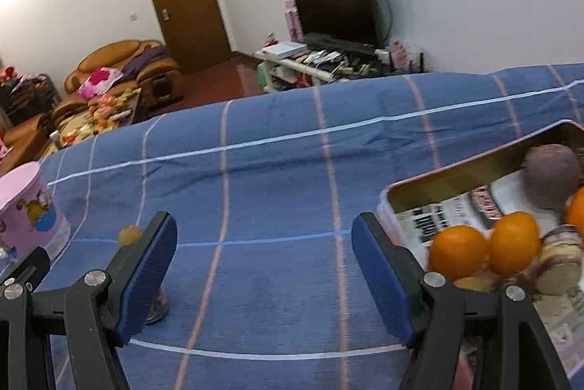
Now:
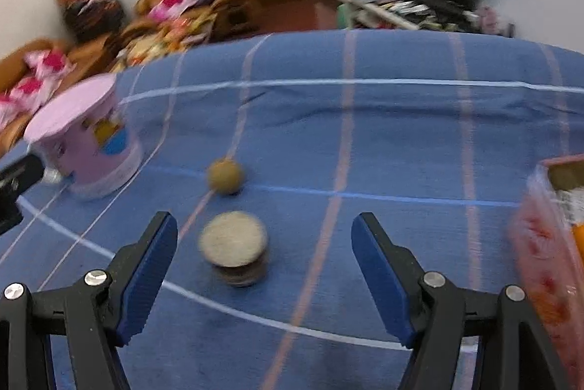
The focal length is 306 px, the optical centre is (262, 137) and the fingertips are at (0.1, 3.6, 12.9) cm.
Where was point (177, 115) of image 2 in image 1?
[95, 193]
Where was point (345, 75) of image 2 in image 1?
[222, 143]
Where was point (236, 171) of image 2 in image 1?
[138, 235]
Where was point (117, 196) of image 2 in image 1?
[52, 266]
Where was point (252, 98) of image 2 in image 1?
[150, 173]
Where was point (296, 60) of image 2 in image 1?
[182, 136]
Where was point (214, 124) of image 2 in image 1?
[124, 198]
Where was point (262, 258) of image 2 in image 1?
[164, 300]
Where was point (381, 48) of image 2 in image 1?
[253, 114]
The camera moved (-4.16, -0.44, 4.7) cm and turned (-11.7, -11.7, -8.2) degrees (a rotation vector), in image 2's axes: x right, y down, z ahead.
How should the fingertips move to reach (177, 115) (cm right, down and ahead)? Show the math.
In image 1: (95, 193)
Lens distortion: too large to triangulate
Estimated depth ≈ 29.6 cm
Right of the camera ≈ -8.5 cm
Down from the camera ≈ -2.1 cm
Offset = (right, down, depth) − fingertips = (-8.5, -2.1, 29.6) − (0.1, 3.6, 12.9) = (-8.6, -5.7, 16.7) cm
If I closed now, would that point be between the fingertips? no
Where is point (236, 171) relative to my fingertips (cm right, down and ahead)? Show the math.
In image 1: (138, 235)
Lens distortion: too large to triangulate
Estimated depth ≈ 21.0 cm
Right of the camera = (x − centre x) × depth ÷ focal length = (236 − 262) × 21.0 ÷ 306 = -1.8 cm
Down from the camera = (y − centre y) × depth ÷ focal length = (171 − 137) × 21.0 ÷ 306 = 2.3 cm
Offset = (right, down, depth) − fingertips = (-1.8, 2.3, 21.0) − (0.1, 3.6, 12.9) = (-1.9, -1.3, 8.1) cm
If I closed now, would that point be between the fingertips? no
